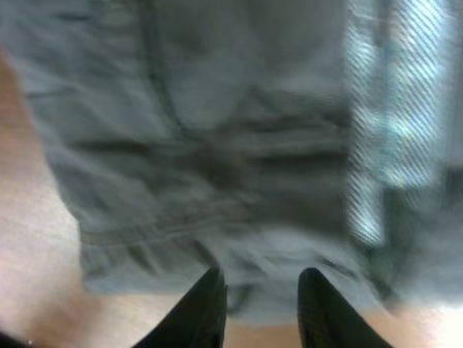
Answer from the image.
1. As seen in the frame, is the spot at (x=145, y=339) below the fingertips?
Yes
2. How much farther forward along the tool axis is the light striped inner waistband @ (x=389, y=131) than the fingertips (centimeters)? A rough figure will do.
Around 9 centimeters
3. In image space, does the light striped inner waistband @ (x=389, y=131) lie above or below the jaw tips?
Above
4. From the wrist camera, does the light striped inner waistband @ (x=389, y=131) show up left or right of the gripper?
Right
